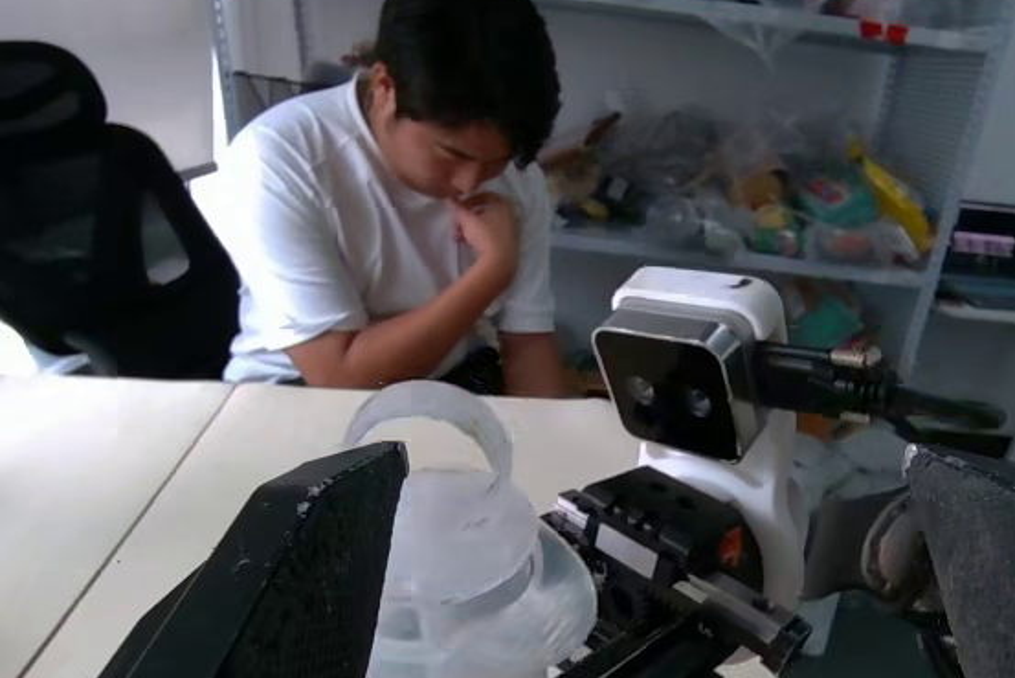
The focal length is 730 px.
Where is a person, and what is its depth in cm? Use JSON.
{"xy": [413, 212], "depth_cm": 91.4}
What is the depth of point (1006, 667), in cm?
7.8
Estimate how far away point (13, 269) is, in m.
1.00
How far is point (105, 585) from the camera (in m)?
0.40
